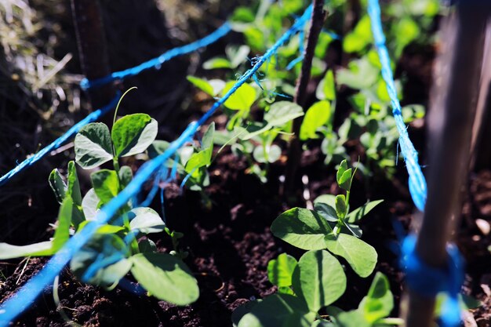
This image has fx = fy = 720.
Judging true size, the larger of the green leaf at [165, 277] and the leaf pair at [142, 266] is the leaf pair.
The depth of the leaf pair at [142, 266] is 15.1 inches.
To grasp the green leaf at [165, 277], the gripper must open about 0.9 inches.
As for the green leaf at [165, 277] and the young green seedling at [330, 227], the farther away is the young green seedling.
The distance from the young green seedling at [330, 227] to the green leaf at [165, 277] is 4.4 inches.
Measured across, the young green seedling at [330, 227] comes to 2.3 inches.
